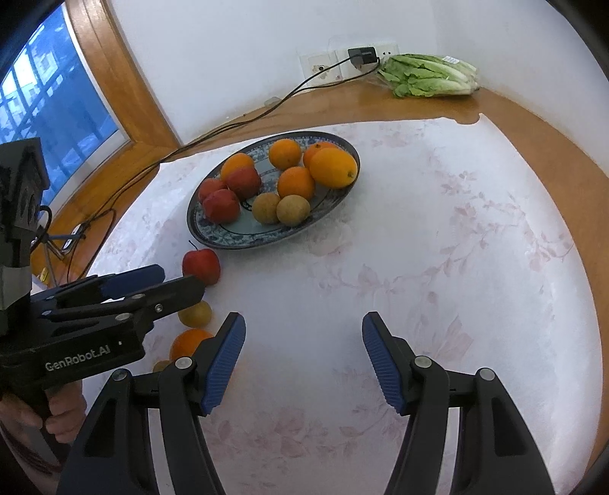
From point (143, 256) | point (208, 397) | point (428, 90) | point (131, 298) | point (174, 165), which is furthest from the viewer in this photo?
point (174, 165)

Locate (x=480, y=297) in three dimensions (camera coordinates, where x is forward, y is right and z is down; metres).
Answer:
(0.114, 0.110, 0.026)

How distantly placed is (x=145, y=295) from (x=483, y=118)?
41.3 cm

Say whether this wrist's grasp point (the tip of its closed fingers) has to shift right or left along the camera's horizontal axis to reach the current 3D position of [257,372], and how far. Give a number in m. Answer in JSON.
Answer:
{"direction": "left", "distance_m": 0.030}

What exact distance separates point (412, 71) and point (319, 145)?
0.328 m

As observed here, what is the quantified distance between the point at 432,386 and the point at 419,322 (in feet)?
0.218

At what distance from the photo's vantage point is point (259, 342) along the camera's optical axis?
0.141 meters

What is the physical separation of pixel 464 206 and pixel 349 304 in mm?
122

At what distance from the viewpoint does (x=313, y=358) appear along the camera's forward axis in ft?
0.418

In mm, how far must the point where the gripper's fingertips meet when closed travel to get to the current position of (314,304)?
20

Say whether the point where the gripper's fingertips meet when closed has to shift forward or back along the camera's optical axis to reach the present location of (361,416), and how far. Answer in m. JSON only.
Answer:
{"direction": "back", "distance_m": 0.029}

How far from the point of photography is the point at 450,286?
0.412 feet

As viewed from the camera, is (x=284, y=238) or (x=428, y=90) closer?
(x=284, y=238)

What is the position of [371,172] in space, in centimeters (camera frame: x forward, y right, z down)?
(20.7, 6.3, -7.9)

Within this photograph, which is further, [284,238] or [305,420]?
[284,238]

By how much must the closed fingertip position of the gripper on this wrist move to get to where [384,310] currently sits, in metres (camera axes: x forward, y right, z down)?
(0.003, 0.047, -0.004)

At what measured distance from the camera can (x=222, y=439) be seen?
4.16 inches

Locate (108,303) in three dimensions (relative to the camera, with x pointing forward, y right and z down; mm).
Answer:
(84, -97, 24)

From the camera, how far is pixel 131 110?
0.335 m

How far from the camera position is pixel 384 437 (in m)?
0.090

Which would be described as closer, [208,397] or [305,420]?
[208,397]

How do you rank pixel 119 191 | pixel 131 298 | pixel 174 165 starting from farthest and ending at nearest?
pixel 119 191, pixel 174 165, pixel 131 298

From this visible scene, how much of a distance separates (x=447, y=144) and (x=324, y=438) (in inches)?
11.34

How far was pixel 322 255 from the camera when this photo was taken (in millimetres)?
168

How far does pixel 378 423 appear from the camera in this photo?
0.313 ft

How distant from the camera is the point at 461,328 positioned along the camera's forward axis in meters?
0.109

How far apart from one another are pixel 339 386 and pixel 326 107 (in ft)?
1.392
